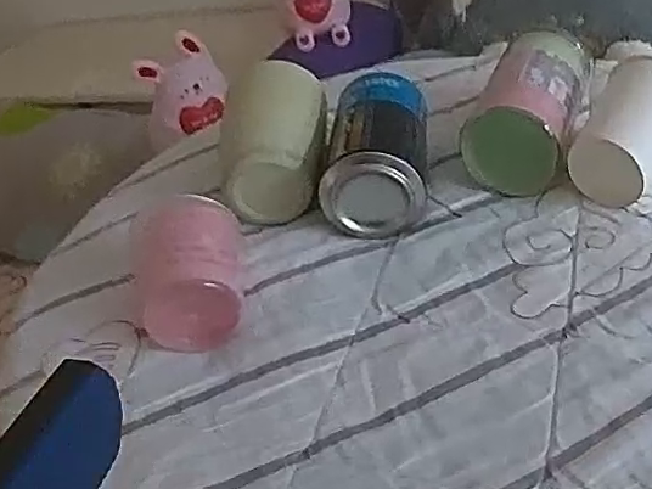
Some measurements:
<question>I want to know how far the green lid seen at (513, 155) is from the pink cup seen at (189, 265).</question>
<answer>Going straight from the green lid seen at (513, 155) to the pink cup seen at (189, 265) covers 215 mm.</answer>
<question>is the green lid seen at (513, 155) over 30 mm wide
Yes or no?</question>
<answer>yes</answer>
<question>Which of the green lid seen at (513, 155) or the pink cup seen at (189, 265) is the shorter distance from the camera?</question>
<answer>Weighing the green lid seen at (513, 155) against the pink cup seen at (189, 265) for camera distance, the nearer is the pink cup.</answer>
